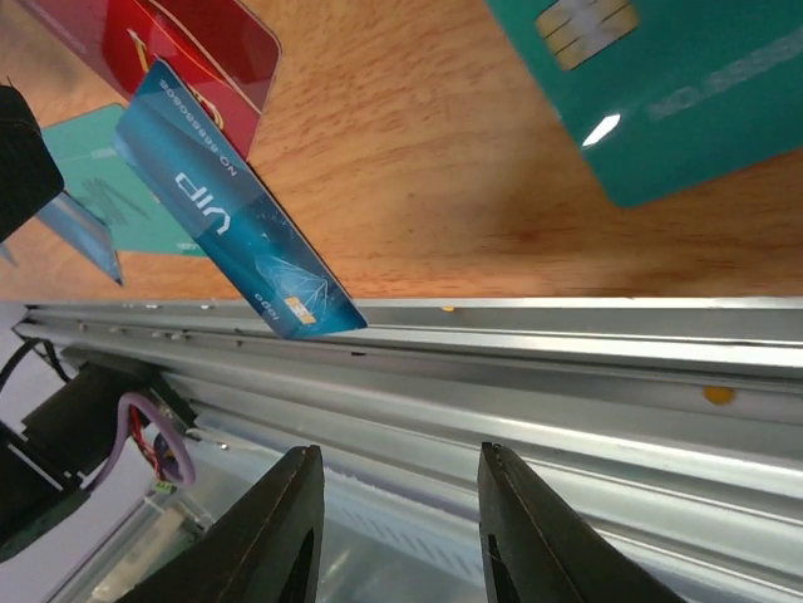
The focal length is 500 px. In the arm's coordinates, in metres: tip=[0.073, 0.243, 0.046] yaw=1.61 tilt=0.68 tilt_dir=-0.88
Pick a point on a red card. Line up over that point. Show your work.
Red card: at (216, 44)
Where the gripper would land: (513, 302)
Offset right in the image: about -0.070 m
Offset up in the image: about 0.053 m
Image right, in the arm's axes = (cos(yaw), sin(yaw)) = (cos(1.61), sin(1.61)) = (-0.039, 0.999)
Image up, in the arm's axes = (-sin(yaw), cos(yaw)) = (-0.999, -0.039)
Move = offset right * image right + offset up * image up = -0.070 * (-0.039, 0.999) + 0.053 * (-0.999, -0.039) = (-0.050, -0.072) m
Target = tip + move = (0.073, 0.243) + (-0.050, -0.072) = (0.023, 0.171) m
Distance to move = sqrt((-0.050)^2 + (-0.072)^2) = 0.088 m
Lined up before the move (within 0.02 m)? 0.088 >= 0.02, so no
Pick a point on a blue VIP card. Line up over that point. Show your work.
Blue VIP card: at (166, 137)
Where the gripper would land: (513, 302)
Offset right in the image: about -0.101 m
Offset up in the image: about 0.022 m
Image right, in the arm's axes = (cos(yaw), sin(yaw)) = (cos(1.61), sin(1.61)) = (-0.039, 0.999)
Image up, in the arm's axes = (-sin(yaw), cos(yaw)) = (-0.999, -0.039)
Move = offset right * image right + offset up * image up = -0.101 * (-0.039, 0.999) + 0.022 * (-0.999, -0.039) = (-0.018, -0.102) m
Target = tip + move = (0.073, 0.243) + (-0.018, -0.102) = (0.055, 0.141) m
Distance to move = sqrt((-0.018)^2 + (-0.102)^2) = 0.104 m
Lined up before the move (within 0.02 m)? 0.104 >= 0.02, so no
